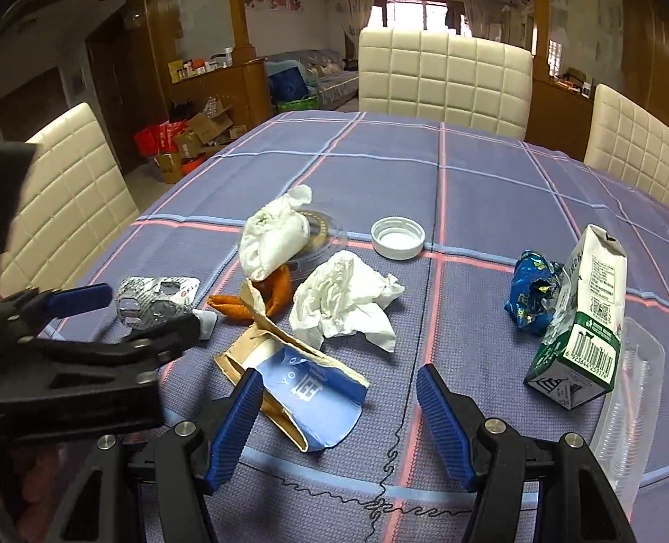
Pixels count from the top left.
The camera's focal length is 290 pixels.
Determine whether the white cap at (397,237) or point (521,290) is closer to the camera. point (521,290)
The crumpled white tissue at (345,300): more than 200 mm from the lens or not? no
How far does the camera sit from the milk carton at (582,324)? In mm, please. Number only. 98
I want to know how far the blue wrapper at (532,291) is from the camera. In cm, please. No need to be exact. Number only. 13
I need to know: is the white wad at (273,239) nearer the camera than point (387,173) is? yes
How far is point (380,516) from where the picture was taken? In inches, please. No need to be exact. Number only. 4
